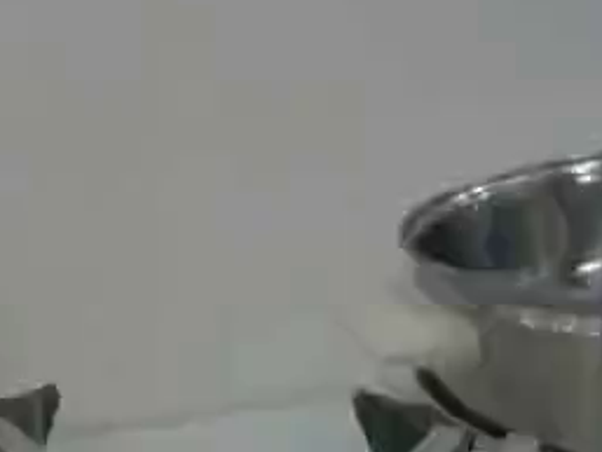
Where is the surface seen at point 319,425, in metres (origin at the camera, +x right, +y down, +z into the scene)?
(0.014, 0.175, 0.695)

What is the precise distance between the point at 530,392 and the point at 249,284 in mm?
419

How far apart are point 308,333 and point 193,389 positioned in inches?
4.87

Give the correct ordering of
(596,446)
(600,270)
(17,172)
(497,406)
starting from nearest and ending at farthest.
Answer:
1. (596,446)
2. (497,406)
3. (600,270)
4. (17,172)

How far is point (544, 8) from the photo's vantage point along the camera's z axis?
2.271ft

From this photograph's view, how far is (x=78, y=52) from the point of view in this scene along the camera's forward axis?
674 millimetres

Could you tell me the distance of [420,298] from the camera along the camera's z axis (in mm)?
398

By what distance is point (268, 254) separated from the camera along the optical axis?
0.725 metres

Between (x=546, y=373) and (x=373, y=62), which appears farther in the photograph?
(x=373, y=62)

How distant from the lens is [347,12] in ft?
2.244

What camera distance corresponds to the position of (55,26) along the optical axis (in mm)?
667

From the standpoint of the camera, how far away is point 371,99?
702 mm

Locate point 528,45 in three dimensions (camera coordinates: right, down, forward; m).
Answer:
(0.190, -0.155, 0.699)

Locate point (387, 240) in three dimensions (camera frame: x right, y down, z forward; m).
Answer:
(0.076, 0.013, 0.732)

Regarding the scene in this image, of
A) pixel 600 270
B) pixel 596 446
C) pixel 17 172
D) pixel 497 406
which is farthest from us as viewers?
pixel 17 172

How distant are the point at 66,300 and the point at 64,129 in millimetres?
164

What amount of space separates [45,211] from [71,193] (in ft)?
0.101

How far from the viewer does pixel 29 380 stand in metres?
0.730

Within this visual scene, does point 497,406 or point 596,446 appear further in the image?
point 497,406

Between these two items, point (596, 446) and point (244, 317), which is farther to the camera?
point (244, 317)

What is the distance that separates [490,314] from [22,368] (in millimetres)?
529

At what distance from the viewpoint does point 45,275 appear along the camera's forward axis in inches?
28.03

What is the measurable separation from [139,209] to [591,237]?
0.378 m
